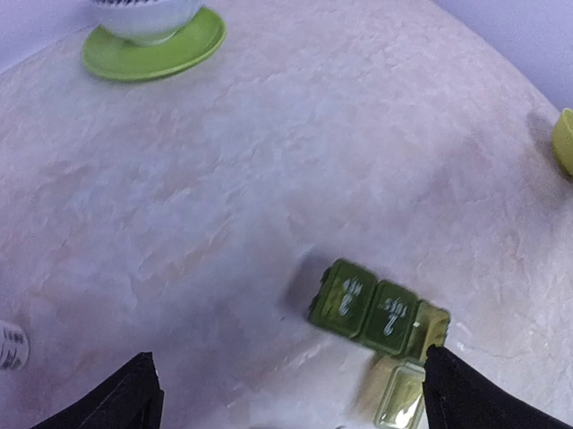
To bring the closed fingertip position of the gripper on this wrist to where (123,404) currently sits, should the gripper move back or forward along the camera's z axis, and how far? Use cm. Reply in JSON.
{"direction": "back", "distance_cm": 2.5}

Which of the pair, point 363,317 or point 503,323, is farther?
point 503,323

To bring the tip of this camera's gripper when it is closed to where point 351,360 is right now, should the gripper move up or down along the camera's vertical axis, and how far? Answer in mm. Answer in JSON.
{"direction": "down", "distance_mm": 38}

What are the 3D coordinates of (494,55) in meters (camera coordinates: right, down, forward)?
(0.359, -0.277, 0.419)

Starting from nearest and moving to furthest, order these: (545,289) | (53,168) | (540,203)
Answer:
(53,168) → (545,289) → (540,203)

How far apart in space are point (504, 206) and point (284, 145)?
21.8 centimetres

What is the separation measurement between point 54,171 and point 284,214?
0.183 metres

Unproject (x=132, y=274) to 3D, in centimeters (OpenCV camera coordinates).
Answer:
(-9.7, 3.7, 17.8)

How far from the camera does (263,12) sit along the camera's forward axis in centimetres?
33.3

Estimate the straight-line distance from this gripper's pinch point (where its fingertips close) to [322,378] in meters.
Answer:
0.091

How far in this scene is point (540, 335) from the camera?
0.664 ft

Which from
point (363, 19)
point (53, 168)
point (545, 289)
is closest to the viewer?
point (53, 168)

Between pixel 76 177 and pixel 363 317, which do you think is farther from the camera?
pixel 76 177

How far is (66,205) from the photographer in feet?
0.620

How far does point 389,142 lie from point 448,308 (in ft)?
0.483

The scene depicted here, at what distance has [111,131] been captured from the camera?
0.727 feet

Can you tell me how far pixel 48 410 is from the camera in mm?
128

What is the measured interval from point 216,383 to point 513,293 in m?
0.242

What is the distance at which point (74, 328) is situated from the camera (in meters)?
0.156

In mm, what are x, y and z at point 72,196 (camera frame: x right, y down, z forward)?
(-155, -14, 193)

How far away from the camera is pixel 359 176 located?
0.240m

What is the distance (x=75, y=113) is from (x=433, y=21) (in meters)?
0.530

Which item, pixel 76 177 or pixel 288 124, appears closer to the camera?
pixel 76 177

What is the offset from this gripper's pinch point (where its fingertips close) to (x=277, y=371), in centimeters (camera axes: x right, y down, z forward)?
(-0.7, 4.0, 7.4)

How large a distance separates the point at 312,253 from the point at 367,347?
70 mm

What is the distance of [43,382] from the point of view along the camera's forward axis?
0.135 m

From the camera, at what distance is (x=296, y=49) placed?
30.4 centimetres
